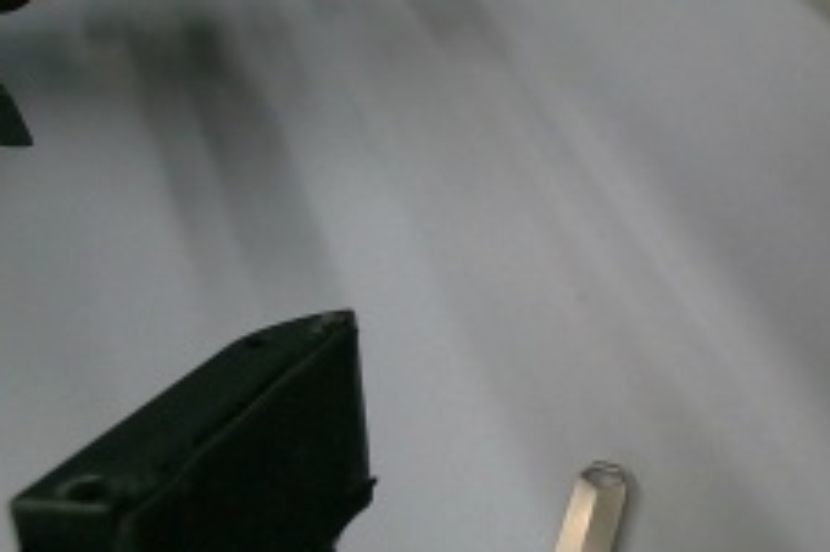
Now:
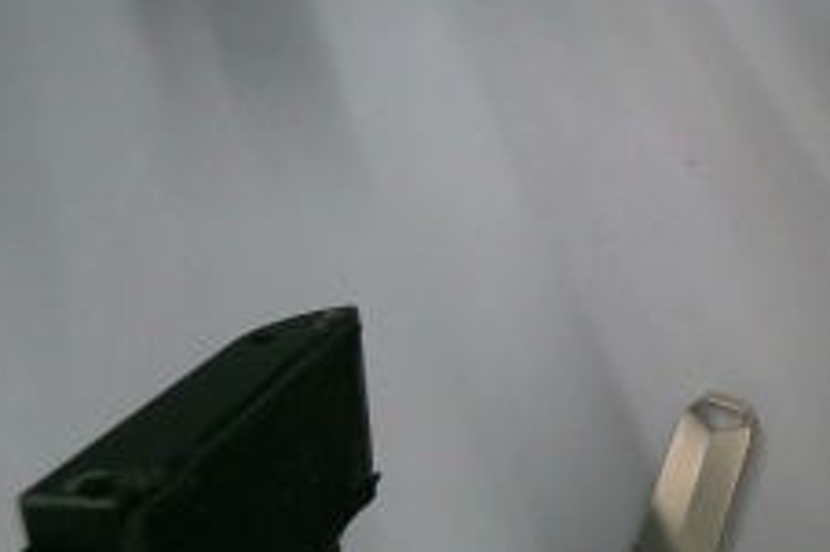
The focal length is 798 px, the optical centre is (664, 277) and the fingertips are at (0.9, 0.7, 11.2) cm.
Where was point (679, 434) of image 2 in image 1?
[575, 493]
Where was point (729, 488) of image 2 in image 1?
[612, 529]
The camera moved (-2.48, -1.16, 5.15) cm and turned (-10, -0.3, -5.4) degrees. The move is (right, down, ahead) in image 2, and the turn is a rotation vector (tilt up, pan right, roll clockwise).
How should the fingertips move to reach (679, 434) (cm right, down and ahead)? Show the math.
Match in image 1: (575, 493)
Lens distortion: small
Without the rotation = (575, 493) rotated by (10, 0.3, 5.4) degrees = (569, 340)
Disparity in x = 569 - 679 = -110 px
Pixels from centre = 569 - 664 = -95 px
Depth = (focal length × move right - pixels from centre × move ahead) / disparity = (798 × (-2.48) - (-95) × 5.15) / (-110) = (-1979.04 - (-489.25)) / (-110) = -1489.79 / (-110) = 13.5 cm
Right of the camera = (x - centre x) × depth / focal length = (679 - 664) × 13.5 / 798 = 0.3 cm
Down from the camera = (y - centre y) × depth / focal length = (434 - 277) × 13.5 / 798 = 2.7 cm
Offset = (right, down, depth) - fingertips = (0.3, 2.7, 13.5) - (0.9, 0.7, 11.2) = (-0.6, 2.0, 2.3) cm
Is that point where the fingertips would close? no
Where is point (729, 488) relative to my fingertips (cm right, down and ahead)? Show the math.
Match in image 1: (612, 529)
Lens distortion: small
Without the rotation = (612, 529) rotated by (10, 0.3, 5.4) degrees = (602, 377)
Disparity in x = 602 - 729 = -127 px
Pixels from centre = 602 - 664 = -62 px
Depth = (focal length × move right - pixels from centre × move ahead) / disparity = (798 × (-2.48) - (-62) × 5.15) / (-127) = (-1979.04 - (-319.3)) / (-127) = -1659.74 / (-127) = 13.1 cm
Right of the camera = (x - centre x) × depth / focal length = (729 - 664) × 13.1 / 798 = 1.1 cm
Down from the camera = (y - centre y) × depth / focal length = (488 - 277) × 13.1 / 798 = 3.5 cm
Offset = (right, down, depth) - fingertips = (1.1, 3.5, 13.1) - (0.9, 0.7, 11.2) = (0.2, 2.8, 1.9) cm
Is that point where the fingertips would close? no
